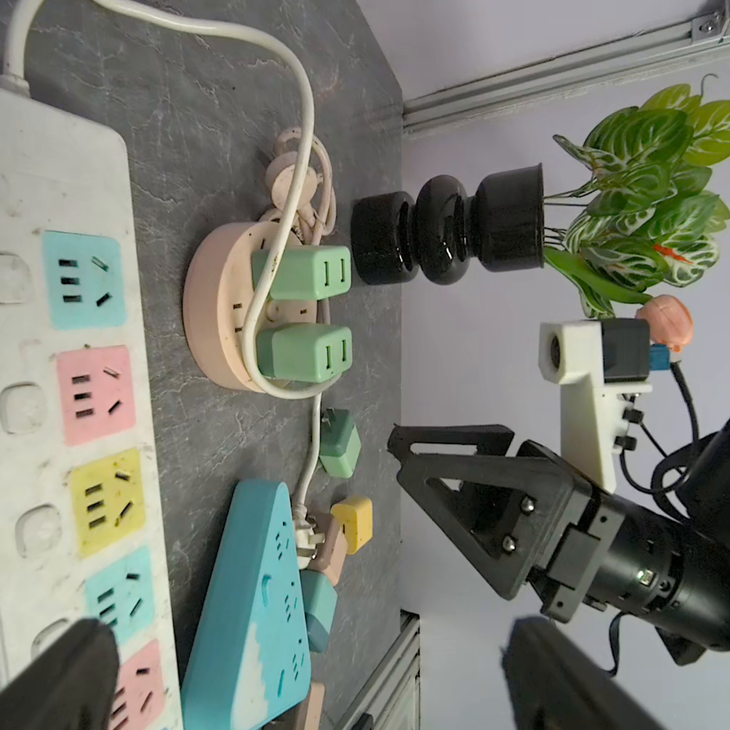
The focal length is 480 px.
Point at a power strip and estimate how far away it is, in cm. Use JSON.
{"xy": [8, 174], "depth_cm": 16.2}
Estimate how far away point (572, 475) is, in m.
0.223
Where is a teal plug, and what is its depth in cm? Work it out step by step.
Pixel: (341, 444)
Opposite edges: (337, 476), (342, 409)
Size in the image = √((342 - 337)² + (476 - 409)²) = 67 px
Actual size ≈ 5.5 cm
Distance = focal length · actual size / size in the image = 480 · 5.5 / 67 = 39.4 cm
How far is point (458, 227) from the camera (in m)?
0.460
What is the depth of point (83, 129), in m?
0.185
